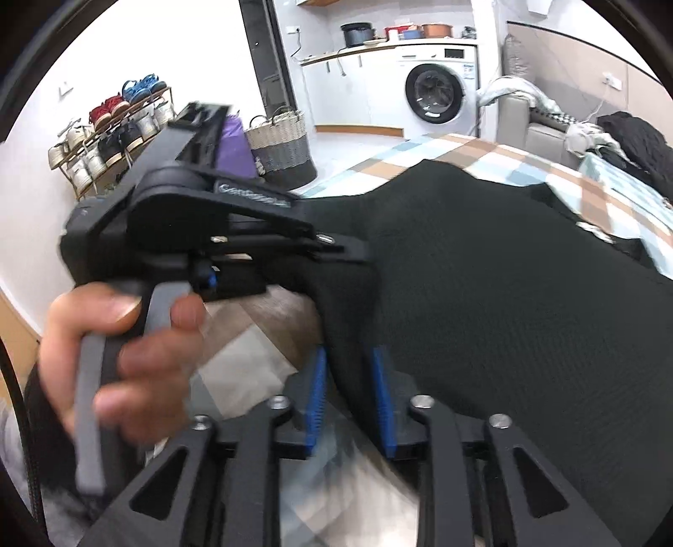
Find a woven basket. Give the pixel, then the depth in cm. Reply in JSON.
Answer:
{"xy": [280, 145], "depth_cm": 129.8}

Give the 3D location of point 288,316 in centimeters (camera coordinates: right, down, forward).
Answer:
(-4.0, 2.0, 17.8)

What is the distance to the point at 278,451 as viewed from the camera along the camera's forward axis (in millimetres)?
64

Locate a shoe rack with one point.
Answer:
[114,130]

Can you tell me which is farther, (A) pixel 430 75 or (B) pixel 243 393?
(A) pixel 430 75

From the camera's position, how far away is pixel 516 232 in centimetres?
18.6

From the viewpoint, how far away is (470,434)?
6.1cm

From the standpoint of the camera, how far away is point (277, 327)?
0.17 meters

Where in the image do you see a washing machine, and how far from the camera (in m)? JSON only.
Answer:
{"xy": [438, 90], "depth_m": 1.483}

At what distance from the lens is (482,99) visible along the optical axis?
111.5 centimetres

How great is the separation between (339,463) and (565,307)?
0.587 ft

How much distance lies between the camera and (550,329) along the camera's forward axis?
127 millimetres

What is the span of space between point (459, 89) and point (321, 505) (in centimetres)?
208.4

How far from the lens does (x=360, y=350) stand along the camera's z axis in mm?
130

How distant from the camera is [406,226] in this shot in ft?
0.64

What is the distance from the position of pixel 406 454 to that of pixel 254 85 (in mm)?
2259

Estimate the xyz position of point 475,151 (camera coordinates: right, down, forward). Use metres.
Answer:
(0.226, -0.240, 0.362)

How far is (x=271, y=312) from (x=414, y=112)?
87.11 inches

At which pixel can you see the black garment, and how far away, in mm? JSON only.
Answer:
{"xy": [505, 303], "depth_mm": 145}

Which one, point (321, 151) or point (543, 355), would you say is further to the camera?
point (321, 151)

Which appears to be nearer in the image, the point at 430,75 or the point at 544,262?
the point at 544,262
